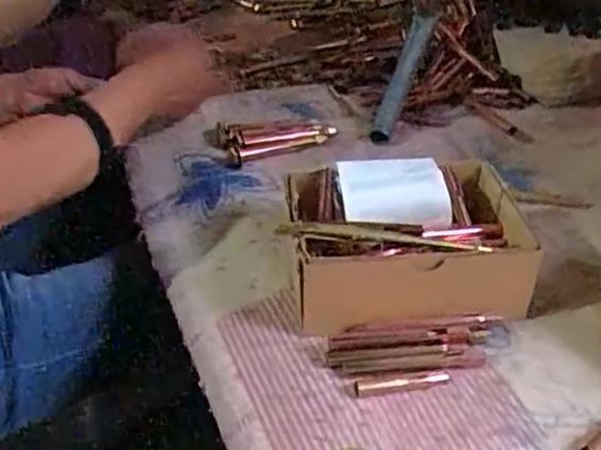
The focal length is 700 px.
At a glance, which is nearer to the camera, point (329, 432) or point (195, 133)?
point (329, 432)

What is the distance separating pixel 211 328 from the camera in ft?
1.806

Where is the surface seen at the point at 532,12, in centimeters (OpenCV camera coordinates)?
(28.3, -26.0, 84.1)

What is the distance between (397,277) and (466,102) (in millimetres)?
383

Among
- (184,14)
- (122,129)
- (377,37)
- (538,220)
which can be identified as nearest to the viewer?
(538,220)

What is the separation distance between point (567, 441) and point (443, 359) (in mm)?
98

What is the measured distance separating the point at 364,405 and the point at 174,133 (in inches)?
15.55

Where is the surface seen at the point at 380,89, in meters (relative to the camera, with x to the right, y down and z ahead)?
(0.092, -0.156, 0.802)

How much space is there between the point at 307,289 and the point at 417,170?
13.3cm

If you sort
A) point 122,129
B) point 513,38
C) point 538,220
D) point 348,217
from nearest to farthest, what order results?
point 348,217 → point 538,220 → point 122,129 → point 513,38

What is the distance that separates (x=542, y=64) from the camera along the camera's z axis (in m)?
0.831

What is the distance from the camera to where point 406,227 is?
0.525 metres

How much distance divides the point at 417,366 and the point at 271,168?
291 millimetres

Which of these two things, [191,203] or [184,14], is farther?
[184,14]

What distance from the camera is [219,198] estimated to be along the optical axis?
26.09 inches

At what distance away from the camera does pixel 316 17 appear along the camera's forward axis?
41.19 inches

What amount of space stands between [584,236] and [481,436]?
25.3 cm

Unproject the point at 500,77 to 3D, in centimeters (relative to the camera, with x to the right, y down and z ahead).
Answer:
(24.2, -17.9, 83.4)

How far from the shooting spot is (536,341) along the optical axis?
516mm

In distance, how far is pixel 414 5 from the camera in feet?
3.148

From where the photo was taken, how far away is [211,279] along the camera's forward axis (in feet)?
2.011

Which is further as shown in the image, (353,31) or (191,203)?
(353,31)

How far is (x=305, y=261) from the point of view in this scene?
0.492 metres
